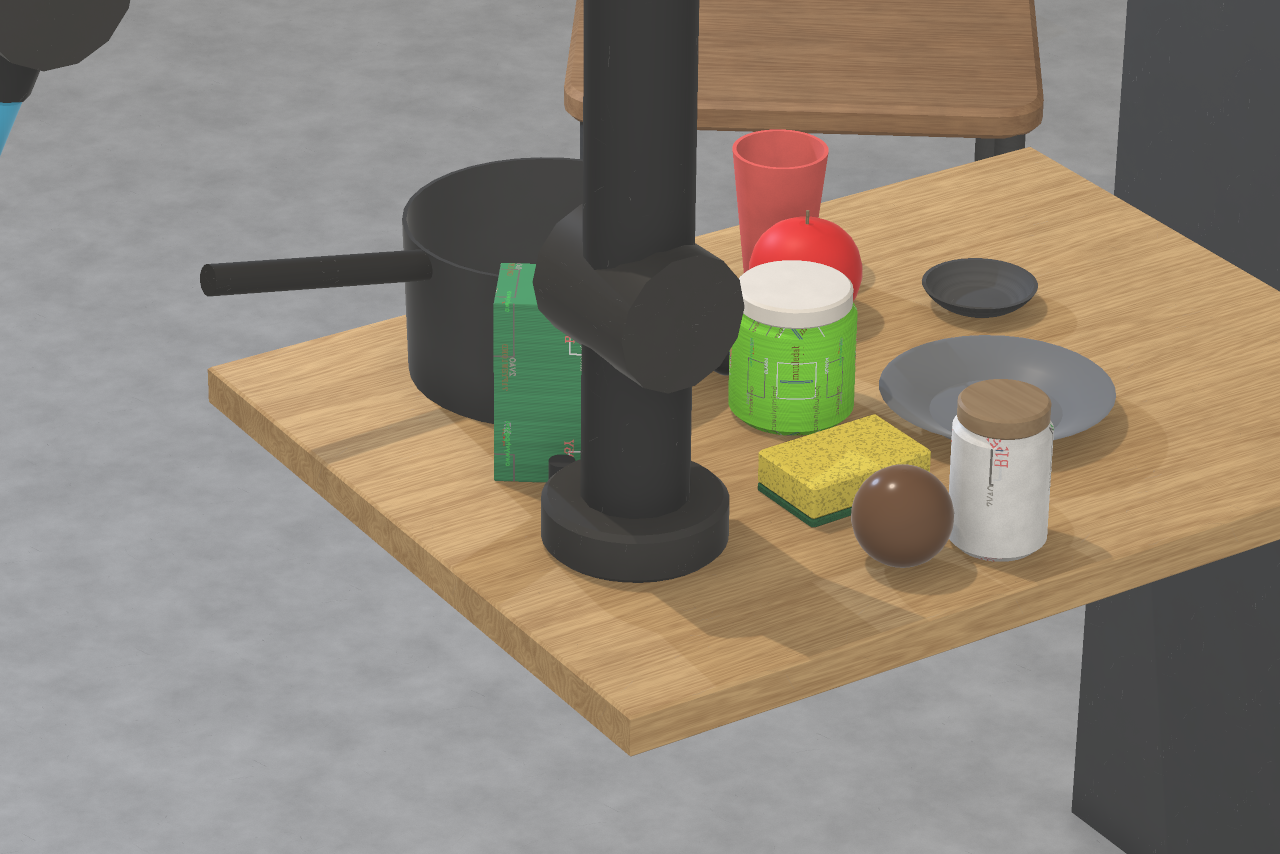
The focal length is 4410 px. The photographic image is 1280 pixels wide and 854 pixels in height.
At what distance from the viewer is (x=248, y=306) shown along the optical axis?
466.2cm

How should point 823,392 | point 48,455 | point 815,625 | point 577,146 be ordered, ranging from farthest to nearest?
point 577,146 > point 48,455 > point 823,392 > point 815,625

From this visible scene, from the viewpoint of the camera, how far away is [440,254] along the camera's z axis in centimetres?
313.3

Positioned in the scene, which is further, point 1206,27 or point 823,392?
point 1206,27

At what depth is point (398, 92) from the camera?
516.3 cm

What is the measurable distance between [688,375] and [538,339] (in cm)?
15.4

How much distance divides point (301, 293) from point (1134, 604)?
1.322 m

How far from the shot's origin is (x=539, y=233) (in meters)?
3.167

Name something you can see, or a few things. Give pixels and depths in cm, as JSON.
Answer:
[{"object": "plate", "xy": [971, 359], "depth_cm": 309.8}, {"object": "sponge", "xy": [833, 467], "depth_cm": 291.6}]

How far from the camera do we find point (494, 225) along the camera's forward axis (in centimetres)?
315.6

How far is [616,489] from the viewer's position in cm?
283.5

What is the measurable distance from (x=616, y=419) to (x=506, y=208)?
0.382m

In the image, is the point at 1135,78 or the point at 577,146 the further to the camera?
the point at 577,146

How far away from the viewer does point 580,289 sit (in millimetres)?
2778

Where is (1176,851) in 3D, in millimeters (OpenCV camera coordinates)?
(449, 356, 3694)

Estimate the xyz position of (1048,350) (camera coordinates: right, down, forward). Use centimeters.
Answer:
(28.7, -5.4, 309.7)

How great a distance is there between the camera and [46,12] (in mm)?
2365

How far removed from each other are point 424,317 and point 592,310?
0.289 meters
